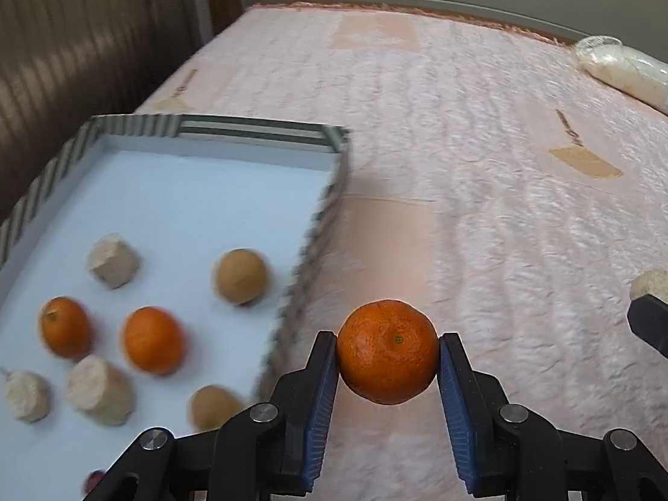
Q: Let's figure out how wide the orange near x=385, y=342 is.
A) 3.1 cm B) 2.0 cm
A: A) 3.1 cm
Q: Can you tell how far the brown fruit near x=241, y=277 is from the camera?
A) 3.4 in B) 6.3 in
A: B) 6.3 in
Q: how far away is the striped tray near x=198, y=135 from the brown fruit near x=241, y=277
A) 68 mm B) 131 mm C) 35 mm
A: B) 131 mm
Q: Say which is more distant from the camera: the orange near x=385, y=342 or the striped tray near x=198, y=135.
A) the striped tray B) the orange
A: A) the striped tray
